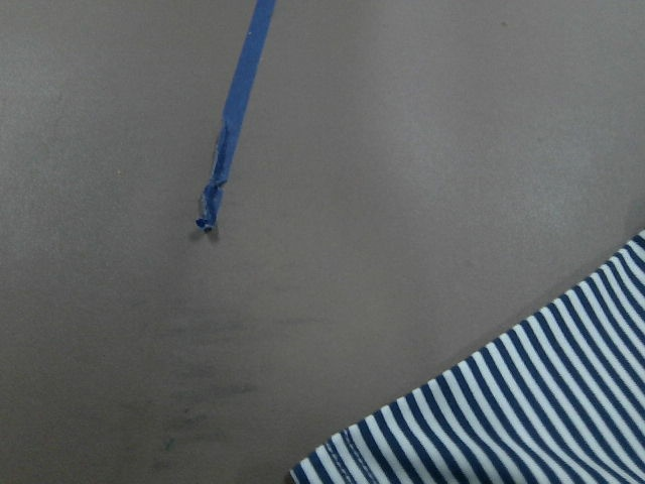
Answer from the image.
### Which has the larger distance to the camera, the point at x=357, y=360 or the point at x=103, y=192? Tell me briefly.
The point at x=103, y=192 is more distant.

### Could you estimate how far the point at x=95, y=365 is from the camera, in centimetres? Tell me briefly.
16.6 cm.

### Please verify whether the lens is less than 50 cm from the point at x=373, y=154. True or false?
true

